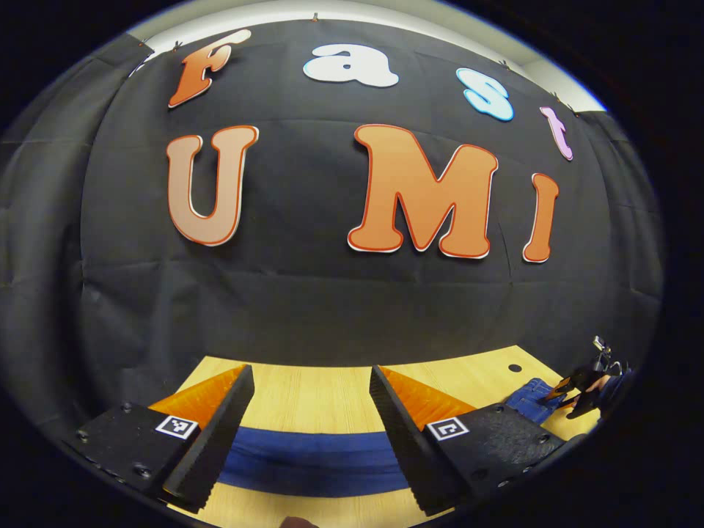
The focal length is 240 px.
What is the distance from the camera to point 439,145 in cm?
44.3

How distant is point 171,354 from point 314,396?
48.5cm

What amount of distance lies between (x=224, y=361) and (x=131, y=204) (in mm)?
602

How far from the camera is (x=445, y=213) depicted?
0.49 metres

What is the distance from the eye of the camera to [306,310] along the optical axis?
0.55m

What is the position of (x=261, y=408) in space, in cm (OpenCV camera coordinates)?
(-22.6, 44.5, 48.7)

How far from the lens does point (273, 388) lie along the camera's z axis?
56.8 cm

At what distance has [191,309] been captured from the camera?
525mm

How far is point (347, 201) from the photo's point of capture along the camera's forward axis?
476 mm

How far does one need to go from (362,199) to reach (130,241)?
61.6cm

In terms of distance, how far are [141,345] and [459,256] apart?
0.97 metres

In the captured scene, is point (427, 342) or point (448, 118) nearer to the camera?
point (448, 118)

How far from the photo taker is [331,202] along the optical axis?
471mm

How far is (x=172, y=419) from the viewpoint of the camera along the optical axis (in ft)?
0.17

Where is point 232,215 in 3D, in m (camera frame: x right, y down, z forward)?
(-0.258, -0.125, 0.457)

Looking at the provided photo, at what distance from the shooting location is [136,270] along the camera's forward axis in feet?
1.45

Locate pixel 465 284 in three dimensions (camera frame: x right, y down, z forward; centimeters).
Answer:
(30.1, 5.7, 56.7)

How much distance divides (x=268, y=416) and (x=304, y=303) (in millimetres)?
365

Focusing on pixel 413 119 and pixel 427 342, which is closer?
pixel 413 119

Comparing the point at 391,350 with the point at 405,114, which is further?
the point at 391,350

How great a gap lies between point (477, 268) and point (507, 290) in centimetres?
16.7
